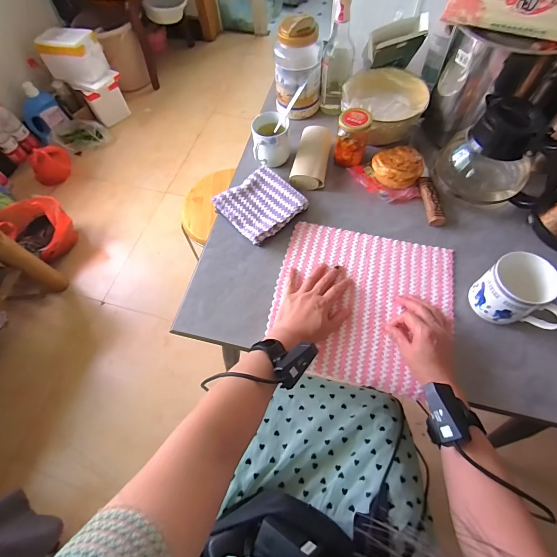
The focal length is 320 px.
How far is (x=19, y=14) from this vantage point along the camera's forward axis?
143.1cm

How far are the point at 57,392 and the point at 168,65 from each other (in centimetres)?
186.2

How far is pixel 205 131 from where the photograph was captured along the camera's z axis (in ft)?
5.426

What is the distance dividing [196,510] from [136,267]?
4.004 feet

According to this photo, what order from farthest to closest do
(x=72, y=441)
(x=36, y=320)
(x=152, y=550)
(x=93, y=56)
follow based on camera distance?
(x=93, y=56) > (x=36, y=320) > (x=72, y=441) > (x=152, y=550)

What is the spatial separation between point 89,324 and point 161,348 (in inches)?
14.03

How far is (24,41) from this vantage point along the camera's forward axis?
1465 millimetres

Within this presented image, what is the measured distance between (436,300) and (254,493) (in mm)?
439

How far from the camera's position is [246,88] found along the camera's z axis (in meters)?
1.716

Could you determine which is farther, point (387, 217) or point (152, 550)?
point (387, 217)

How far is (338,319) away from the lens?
1.815 feet

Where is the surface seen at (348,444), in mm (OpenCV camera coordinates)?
(125, 298, 584)

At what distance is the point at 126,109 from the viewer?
1.711 metres

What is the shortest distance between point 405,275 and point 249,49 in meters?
1.970

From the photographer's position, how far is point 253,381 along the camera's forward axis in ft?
1.303

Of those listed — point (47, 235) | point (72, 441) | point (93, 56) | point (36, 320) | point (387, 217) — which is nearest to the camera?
point (387, 217)

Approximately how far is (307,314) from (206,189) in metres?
0.567

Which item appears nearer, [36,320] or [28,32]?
[36,320]

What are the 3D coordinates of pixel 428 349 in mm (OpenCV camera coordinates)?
(218, 104, 479)

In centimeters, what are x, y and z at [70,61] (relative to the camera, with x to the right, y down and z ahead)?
(-97.7, -101.7, 149.5)

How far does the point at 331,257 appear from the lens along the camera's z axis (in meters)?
0.619

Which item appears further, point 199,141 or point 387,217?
point 199,141

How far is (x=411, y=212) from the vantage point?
65.8 centimetres
